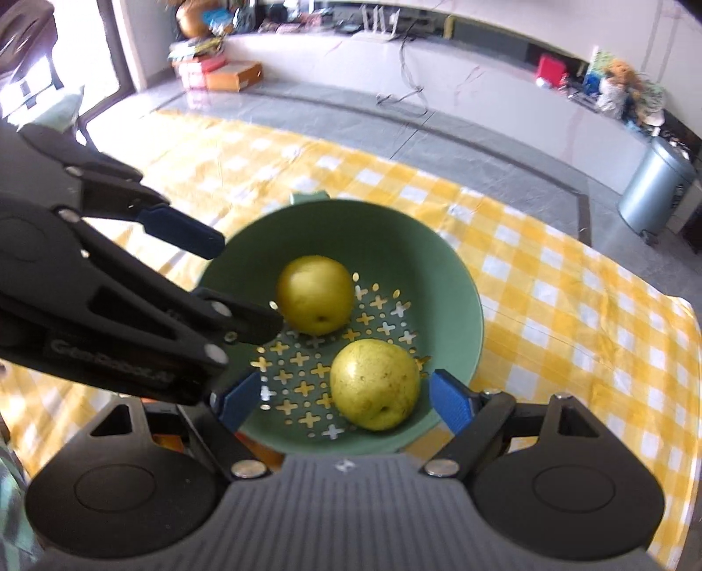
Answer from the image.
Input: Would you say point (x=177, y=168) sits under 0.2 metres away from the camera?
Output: Nope.
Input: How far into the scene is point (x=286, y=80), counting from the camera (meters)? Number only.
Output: 1.61
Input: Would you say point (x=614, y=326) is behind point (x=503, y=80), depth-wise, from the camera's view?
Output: Nope.
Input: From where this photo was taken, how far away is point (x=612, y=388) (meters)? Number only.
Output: 0.24
